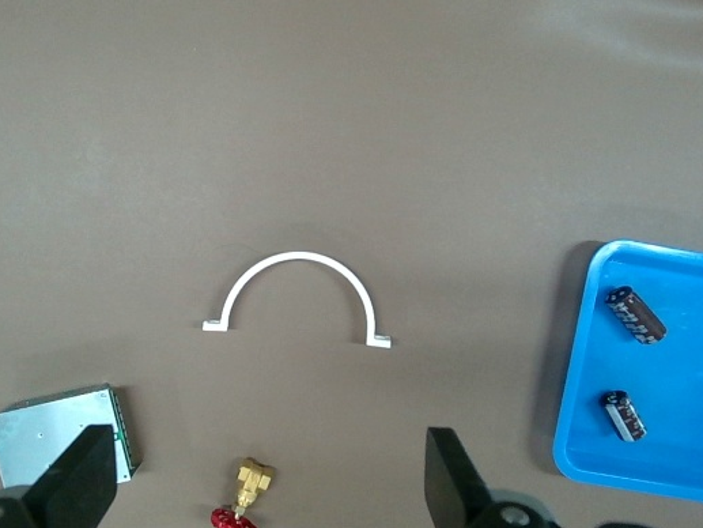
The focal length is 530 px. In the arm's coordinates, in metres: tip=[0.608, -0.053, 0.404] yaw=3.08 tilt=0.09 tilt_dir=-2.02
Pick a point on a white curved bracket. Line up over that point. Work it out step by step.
White curved bracket: pixel (212, 325)
Spot straight below the gripper: (283, 310)
Gap right in the picture: about -0.072 m
Gap up in the picture: about -0.010 m
Picture right, in the arm's axes = (cos(yaw), sin(yaw)) = (cos(3.08), sin(3.08)) = (-0.998, 0.062)
Picture up, in the arm's axes = (-sin(yaw), cos(yaw)) = (-0.062, -0.998)
Move = gap right * picture right + gap up * picture up = -0.072 * (-0.998, 0.062) + (-0.010) * (-0.062, -0.998) = (0.072, 0.006) m
Target = tip + move = (0.608, -0.053) + (0.072, 0.006) = (0.680, -0.047) m
Length of the move = sqrt(0.072^2 + 0.006^2) = 0.072 m
Already lined up (within 0.02 m)? 0.072 >= 0.02, so no
